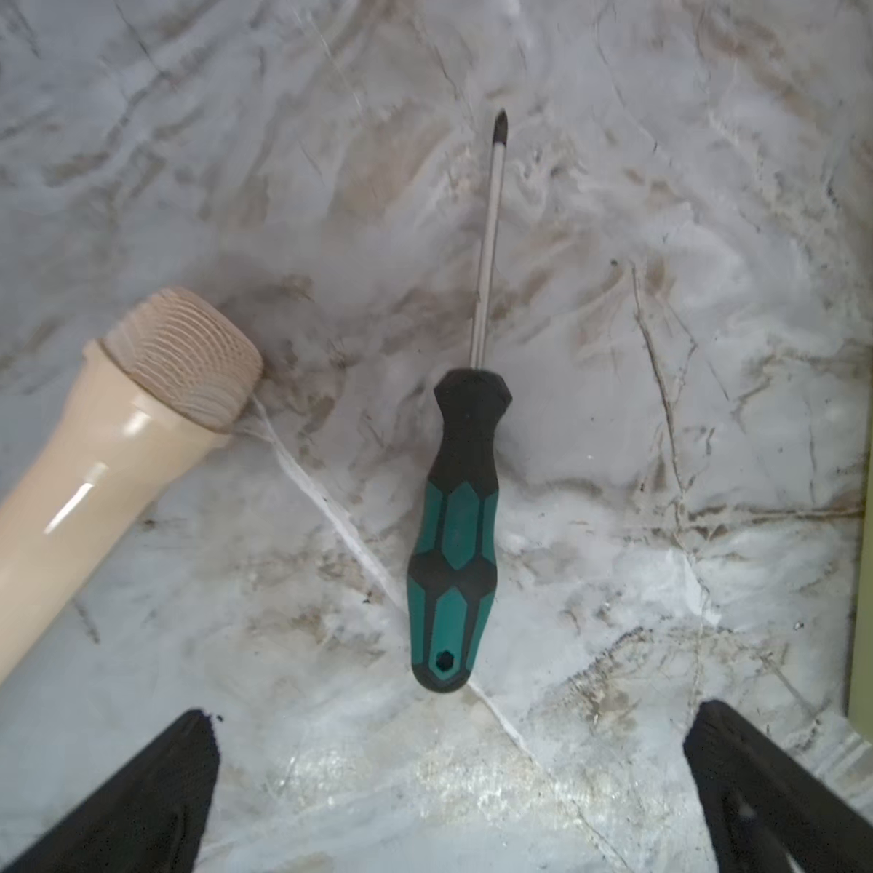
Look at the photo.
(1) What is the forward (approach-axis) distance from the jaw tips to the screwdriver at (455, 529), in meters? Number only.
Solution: 0.075
